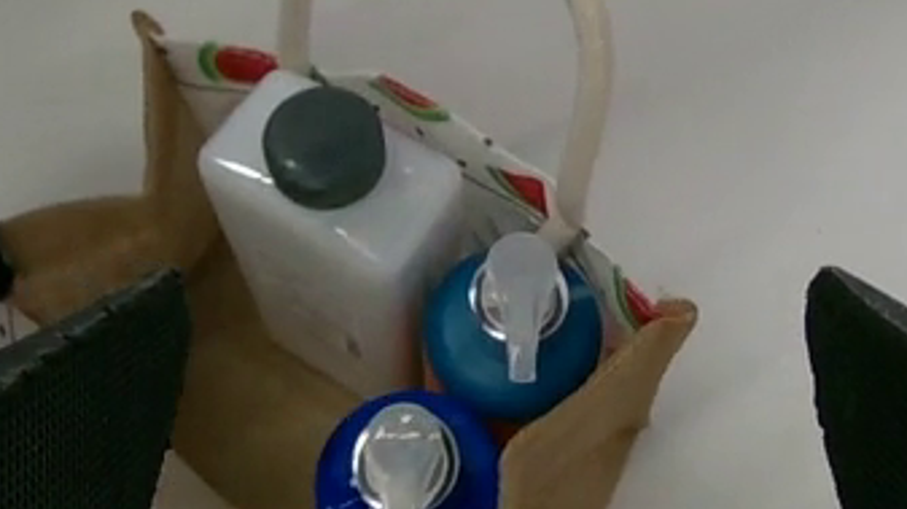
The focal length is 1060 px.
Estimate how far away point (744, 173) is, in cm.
51.8
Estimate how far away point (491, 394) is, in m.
0.314
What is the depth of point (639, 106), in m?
0.533
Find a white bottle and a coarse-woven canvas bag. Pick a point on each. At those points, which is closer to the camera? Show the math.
White bottle: at (337, 206), depth ≈ 30.8 cm
Coarse-woven canvas bag: at (259, 413), depth ≈ 44.4 cm
Comparison: 30.8 < 44.4
Answer: white bottle
